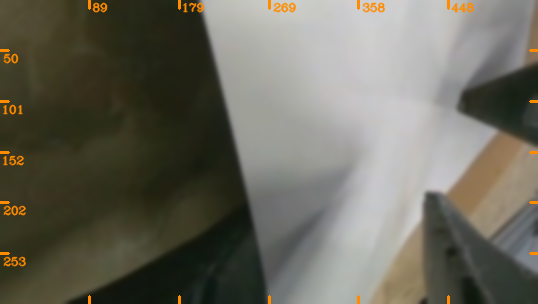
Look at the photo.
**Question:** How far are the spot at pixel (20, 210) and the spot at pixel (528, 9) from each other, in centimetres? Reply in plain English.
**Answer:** roughly 30.5 cm

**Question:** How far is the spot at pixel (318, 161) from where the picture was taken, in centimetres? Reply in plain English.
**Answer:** That's 18.8 cm.

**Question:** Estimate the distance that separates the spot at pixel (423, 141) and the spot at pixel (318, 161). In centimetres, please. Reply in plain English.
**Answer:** About 10.0 cm.

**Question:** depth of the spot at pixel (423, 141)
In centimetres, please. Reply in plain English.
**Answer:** It's roughly 26.8 cm from the lens.

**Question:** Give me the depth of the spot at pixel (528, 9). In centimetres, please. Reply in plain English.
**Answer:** It's 32.3 cm away.

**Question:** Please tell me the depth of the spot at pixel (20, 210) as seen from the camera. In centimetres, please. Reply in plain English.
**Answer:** Roughly 13.1 cm from the viewpoint.

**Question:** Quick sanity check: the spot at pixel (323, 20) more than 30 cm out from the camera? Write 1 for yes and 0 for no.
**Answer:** 0

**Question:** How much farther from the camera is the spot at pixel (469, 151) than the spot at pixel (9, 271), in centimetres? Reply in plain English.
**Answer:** by 21.2 cm

